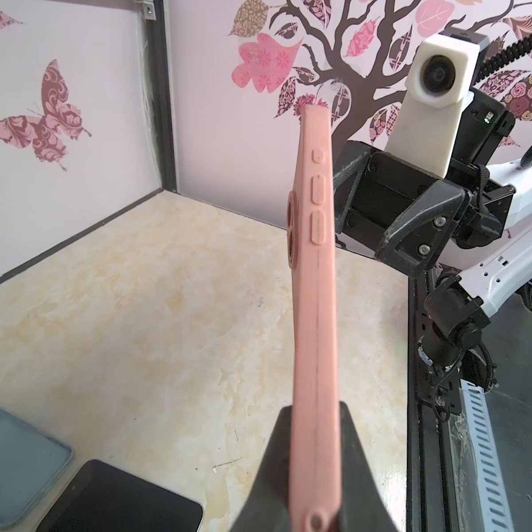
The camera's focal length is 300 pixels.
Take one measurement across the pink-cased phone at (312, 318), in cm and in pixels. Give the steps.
Actual size ≈ 1.0 cm
Edges: (294, 318), (336, 318)
Size in pixels = 336 - 294 = 42 px
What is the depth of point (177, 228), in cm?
71.7
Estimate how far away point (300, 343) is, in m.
0.07
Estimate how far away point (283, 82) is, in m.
0.69
